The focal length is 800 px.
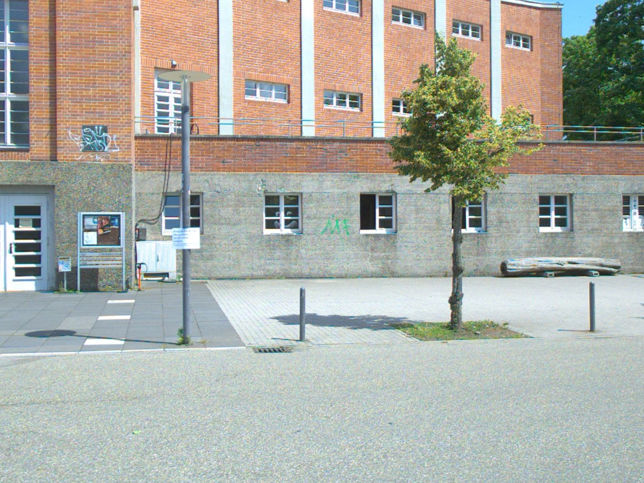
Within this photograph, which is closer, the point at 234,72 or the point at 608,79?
the point at 234,72

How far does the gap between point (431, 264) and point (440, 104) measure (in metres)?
12.0

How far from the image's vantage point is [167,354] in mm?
10900

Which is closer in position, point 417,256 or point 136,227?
point 136,227

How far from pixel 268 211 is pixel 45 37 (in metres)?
11.1

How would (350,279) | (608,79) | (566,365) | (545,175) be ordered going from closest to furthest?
(566,365)
(350,279)
(545,175)
(608,79)

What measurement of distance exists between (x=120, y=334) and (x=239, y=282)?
31.2 feet

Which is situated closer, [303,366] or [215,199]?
[303,366]

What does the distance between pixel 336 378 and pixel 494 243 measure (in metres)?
17.3

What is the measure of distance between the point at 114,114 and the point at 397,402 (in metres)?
14.6

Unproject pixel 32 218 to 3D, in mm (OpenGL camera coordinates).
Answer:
(-7229, 553, -19925)

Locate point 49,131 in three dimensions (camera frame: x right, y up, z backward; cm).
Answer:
(-678, 260, -1979)

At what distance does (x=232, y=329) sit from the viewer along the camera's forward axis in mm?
13328

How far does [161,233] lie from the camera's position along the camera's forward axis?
75.8ft

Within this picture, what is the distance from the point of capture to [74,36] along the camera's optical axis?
19766 millimetres

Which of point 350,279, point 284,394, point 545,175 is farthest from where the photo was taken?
point 545,175

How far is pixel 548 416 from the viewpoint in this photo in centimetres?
679

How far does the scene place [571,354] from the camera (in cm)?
1067

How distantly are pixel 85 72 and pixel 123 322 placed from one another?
26.7 ft

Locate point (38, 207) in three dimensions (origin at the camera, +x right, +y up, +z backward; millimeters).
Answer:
(-7082, 823, -19913)

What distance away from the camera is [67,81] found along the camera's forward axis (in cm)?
1973

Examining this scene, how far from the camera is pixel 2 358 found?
10.7 meters

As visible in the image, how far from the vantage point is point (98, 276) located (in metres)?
19.9
